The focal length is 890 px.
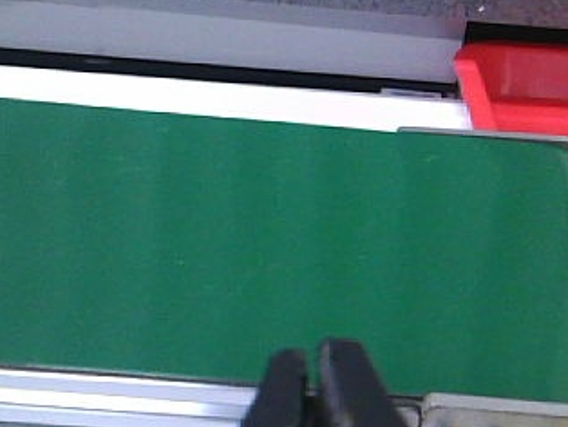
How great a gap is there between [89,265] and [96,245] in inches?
0.39

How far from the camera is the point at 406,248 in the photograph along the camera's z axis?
0.30 meters

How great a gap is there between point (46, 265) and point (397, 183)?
0.13 metres

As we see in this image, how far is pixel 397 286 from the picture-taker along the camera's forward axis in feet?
0.93

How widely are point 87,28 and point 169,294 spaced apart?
1.023 feet

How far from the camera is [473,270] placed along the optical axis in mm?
292

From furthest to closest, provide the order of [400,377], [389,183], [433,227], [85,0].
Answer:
[85,0]
[389,183]
[433,227]
[400,377]

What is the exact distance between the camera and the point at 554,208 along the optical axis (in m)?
0.33

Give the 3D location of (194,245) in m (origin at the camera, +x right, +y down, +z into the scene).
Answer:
(-0.029, 0.010, 0.295)

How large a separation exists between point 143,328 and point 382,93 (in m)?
0.33

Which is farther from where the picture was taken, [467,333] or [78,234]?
[78,234]

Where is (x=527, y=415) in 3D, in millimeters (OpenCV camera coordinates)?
(65, 54, 239)

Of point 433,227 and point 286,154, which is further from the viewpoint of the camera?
point 286,154

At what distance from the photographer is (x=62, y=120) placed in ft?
1.17

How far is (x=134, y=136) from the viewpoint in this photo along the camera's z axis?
1.147ft

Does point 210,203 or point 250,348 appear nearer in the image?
point 250,348

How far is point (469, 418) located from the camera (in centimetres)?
24.1

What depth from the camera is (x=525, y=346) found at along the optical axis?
0.26 m

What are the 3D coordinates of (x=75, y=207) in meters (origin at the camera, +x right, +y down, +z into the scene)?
(-0.072, -0.002, 0.309)

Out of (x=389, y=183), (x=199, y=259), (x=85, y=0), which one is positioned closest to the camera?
(x=199, y=259)

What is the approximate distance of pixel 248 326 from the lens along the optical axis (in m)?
0.26

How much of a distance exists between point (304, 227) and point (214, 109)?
22.8 centimetres

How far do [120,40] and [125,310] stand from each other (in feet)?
1.03
